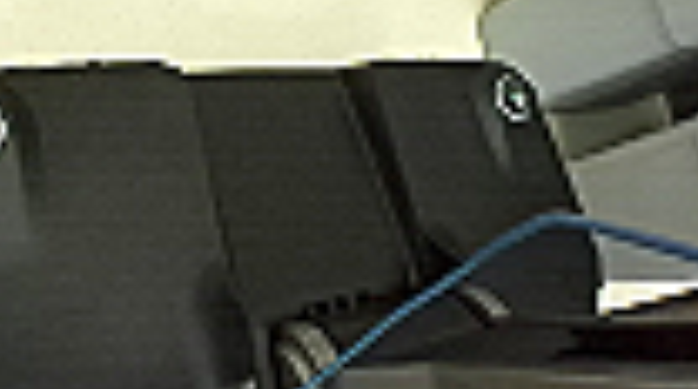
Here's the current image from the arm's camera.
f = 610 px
Q1. which of the surface at (392, 3) and the surface at (439, 90) does the camera see from farther away
A1. surface at (392, 3)

Q2. Which sits closer to the camera, the surface at (674, 77) or the surface at (526, 117), in this frame?
A2. surface at (526, 117)

Q3. Compare the surface at (318, 358) with the surface at (647, 77): which one is closer to the camera?
A3. surface at (318, 358)

Q4. So how far away from us is the surface at (30, 318) in this picture in cm?
A4. 42.2

Q5. How far off is the surface at (318, 358) from the surface at (674, 77) in cm?
A5. 78.7

